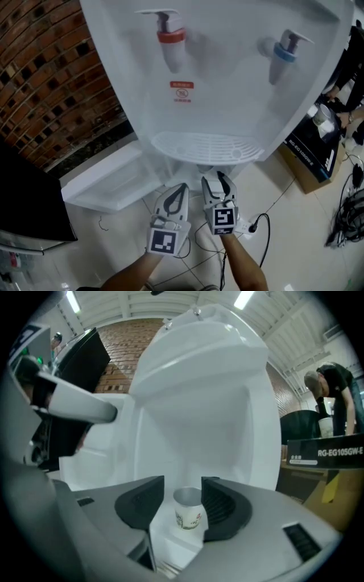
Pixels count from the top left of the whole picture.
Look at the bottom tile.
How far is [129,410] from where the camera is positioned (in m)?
0.198

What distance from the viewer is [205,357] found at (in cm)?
10.4

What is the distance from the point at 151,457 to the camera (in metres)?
0.229

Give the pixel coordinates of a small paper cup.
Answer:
(188, 513)

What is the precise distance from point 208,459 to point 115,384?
88.9 centimetres

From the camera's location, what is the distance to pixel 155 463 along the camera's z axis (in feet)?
0.786

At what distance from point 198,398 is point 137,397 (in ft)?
0.523

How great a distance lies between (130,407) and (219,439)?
0.280 m

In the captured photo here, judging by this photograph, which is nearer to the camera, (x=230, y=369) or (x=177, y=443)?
(x=230, y=369)

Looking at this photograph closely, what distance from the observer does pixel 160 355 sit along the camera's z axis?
5.11 inches

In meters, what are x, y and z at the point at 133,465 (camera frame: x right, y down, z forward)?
(-0.120, 0.077, 0.187)

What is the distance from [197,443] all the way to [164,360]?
0.863 feet

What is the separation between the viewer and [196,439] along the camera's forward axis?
30.8cm

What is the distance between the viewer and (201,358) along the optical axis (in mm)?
107

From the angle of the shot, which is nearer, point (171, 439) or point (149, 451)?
point (149, 451)

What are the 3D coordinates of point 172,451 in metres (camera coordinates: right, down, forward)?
(-0.034, 0.063, 0.300)

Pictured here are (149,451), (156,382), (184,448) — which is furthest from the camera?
(184,448)

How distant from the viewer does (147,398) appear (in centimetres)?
20.5
